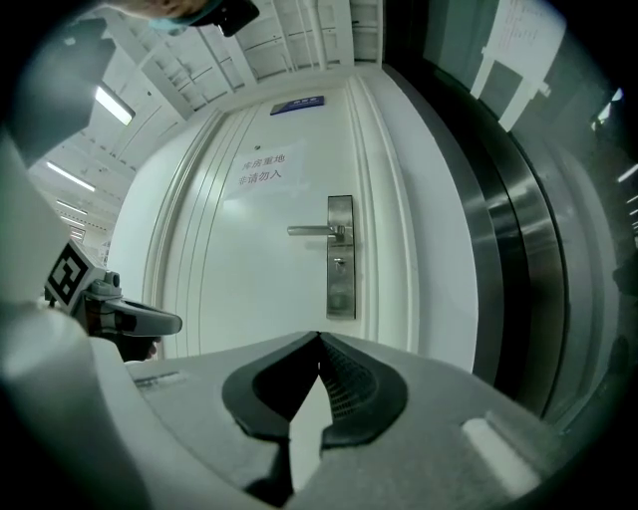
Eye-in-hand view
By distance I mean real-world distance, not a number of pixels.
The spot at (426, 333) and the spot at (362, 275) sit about 0.198 m from each other.
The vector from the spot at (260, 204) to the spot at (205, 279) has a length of 0.324 m.
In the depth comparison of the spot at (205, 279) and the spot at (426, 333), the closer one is the spot at (426, 333).
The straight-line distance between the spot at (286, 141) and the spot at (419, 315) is 0.735 m.
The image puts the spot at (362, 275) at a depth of 0.350 m.
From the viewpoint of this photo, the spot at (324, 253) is 0.391 m away.
